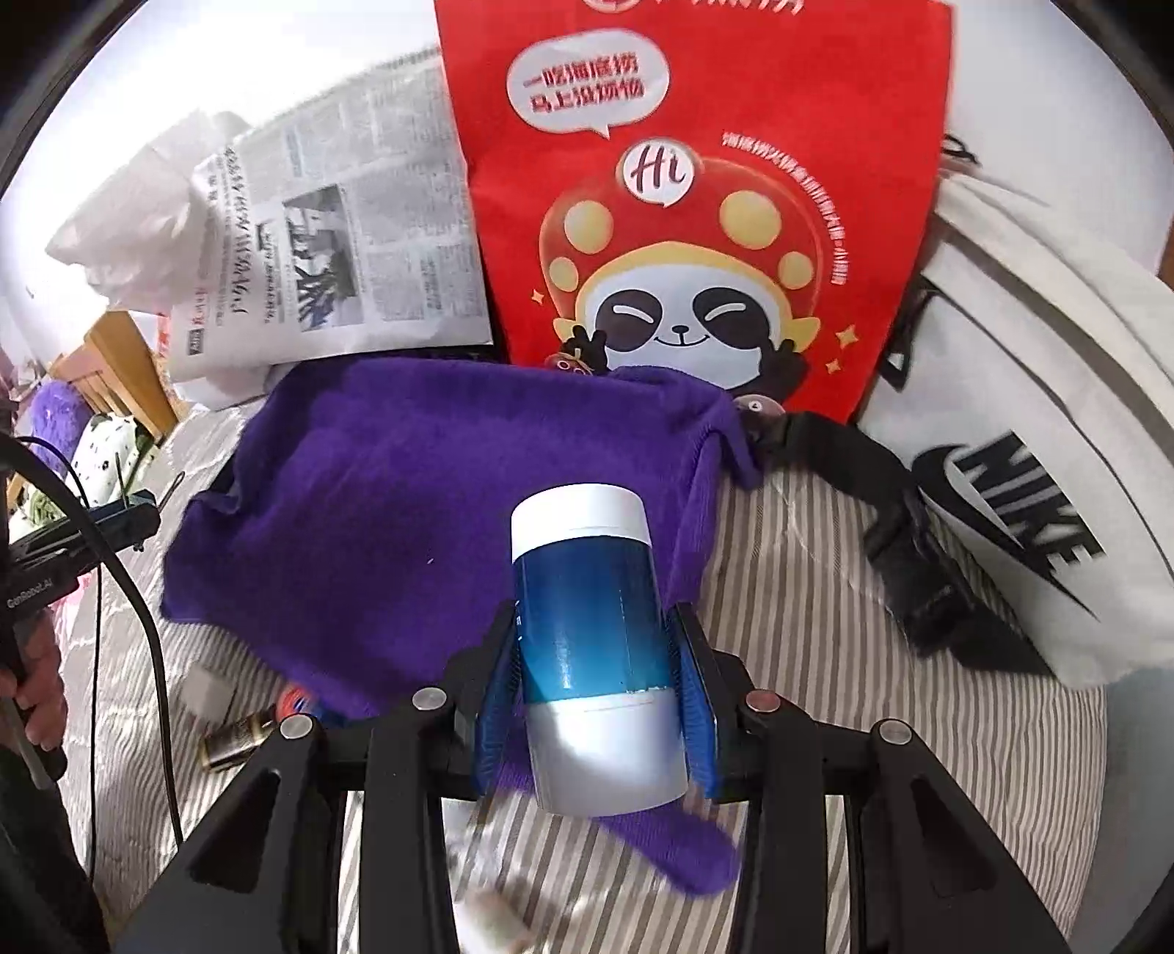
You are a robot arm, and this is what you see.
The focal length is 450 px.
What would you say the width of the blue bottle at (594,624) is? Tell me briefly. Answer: Best guess: 1.3 inches.
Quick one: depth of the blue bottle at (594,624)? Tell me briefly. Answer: The depth is 3.7 inches.
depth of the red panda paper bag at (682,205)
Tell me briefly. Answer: Close to 6.8 inches.
